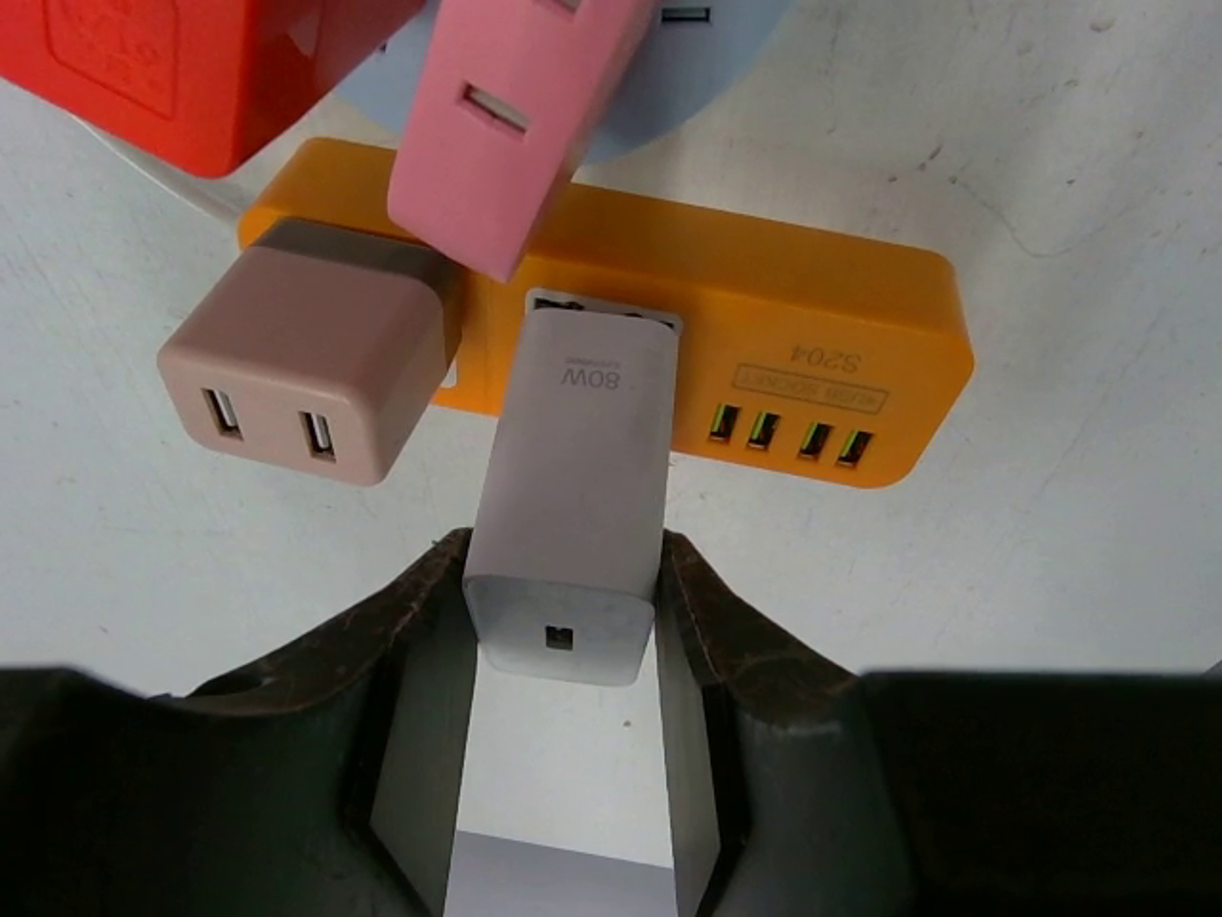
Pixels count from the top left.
the white charger actual length ... 73 millimeters.
the orange power strip at pixel (x=825, y=348) or the white charger farther away ... The orange power strip.
the beige charger plug depth from viewpoint ... 124 millimeters.
